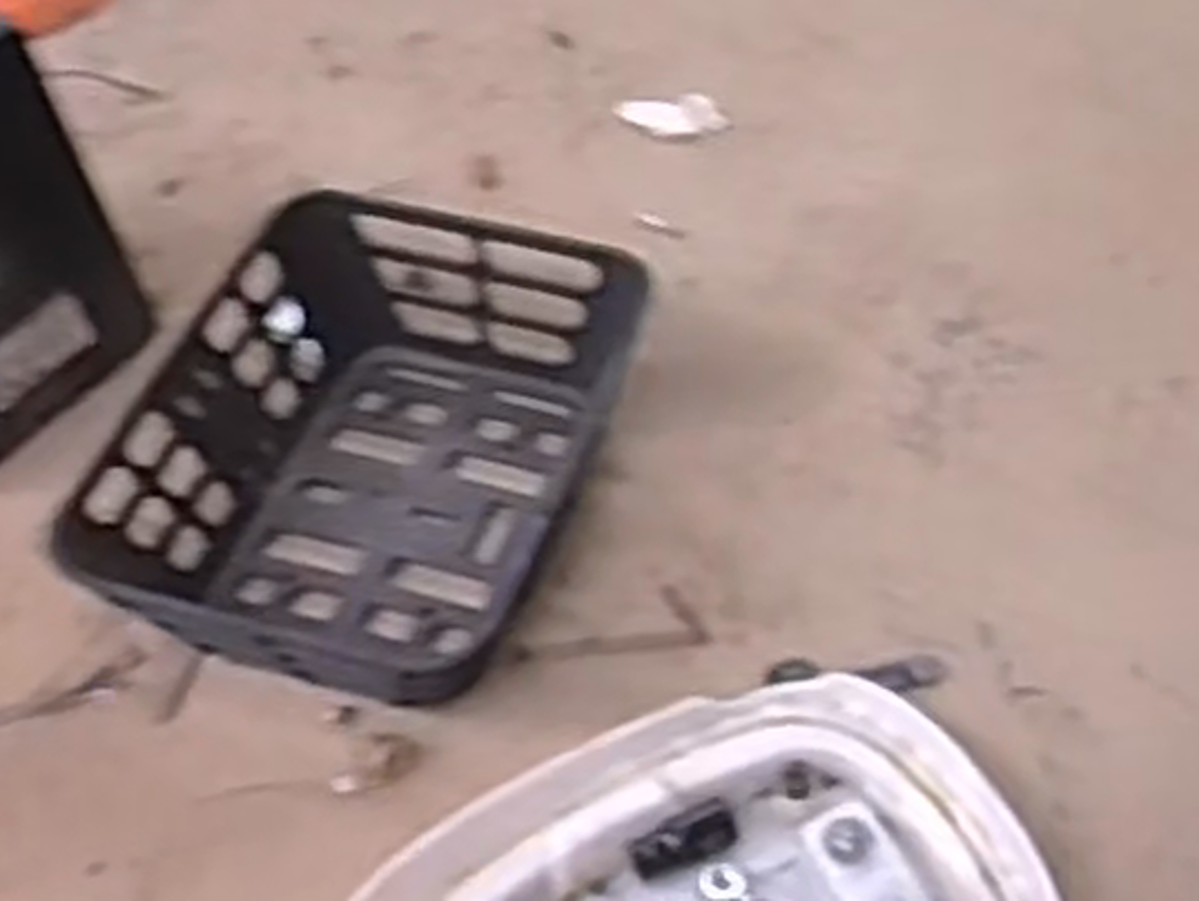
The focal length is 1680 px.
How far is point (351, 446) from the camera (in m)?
0.986
